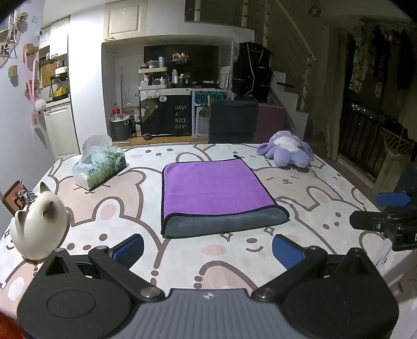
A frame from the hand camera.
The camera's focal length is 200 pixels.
### At what distance from the camera does the bunny-print table cover seen at (234, 260) appear?
About 361 mm

### At what distance from the camera does the purple plush toy seen at (286, 151) appear?
About 679 mm

### At what distance from the camera does the tissue pack seen at (100, 163) appear?
About 531 mm

